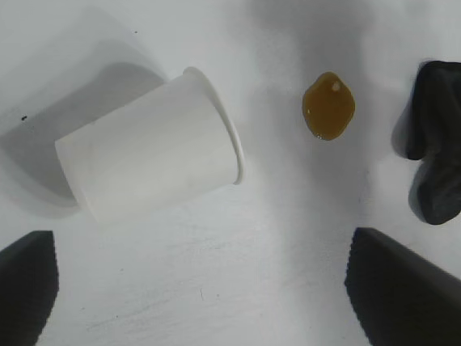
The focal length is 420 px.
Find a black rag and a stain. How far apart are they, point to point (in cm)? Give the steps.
Black rag: at (437, 163), depth ≈ 33.1 cm
Stain: at (329, 106), depth ≈ 29.4 cm
Offset across the image ≈ 10.3 cm
Depth offset = 33.1 - 29.4 = 3.7 cm
Straight-line distance = √(offset across the image² + depth offset²) = √(10.3² + 3.7²) = 10.9 cm
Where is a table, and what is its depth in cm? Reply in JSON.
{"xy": [210, 284], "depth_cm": 27.2}
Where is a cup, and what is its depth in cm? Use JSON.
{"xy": [150, 145], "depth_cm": 18.8}
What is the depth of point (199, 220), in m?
0.264
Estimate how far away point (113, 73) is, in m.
0.233
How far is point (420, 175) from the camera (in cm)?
34.1
